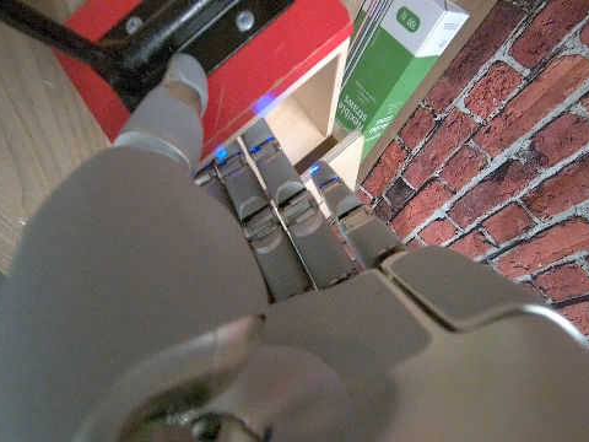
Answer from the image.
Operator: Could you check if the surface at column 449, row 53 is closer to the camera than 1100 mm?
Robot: Yes.
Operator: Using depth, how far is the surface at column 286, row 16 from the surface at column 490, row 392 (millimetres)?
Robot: Roughly 139 mm.
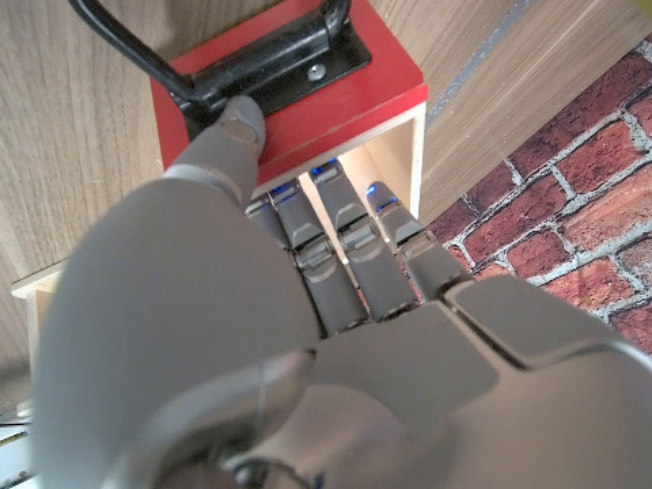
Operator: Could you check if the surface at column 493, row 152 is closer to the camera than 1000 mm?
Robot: Yes.
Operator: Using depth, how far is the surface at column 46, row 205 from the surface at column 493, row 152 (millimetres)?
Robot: Roughly 555 mm.
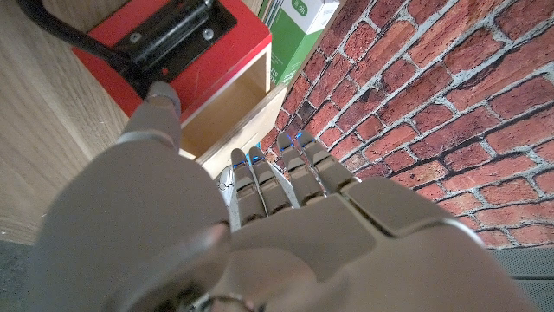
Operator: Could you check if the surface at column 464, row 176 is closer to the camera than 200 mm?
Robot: No.
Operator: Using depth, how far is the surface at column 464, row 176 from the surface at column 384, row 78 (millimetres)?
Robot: Roughly 352 mm.
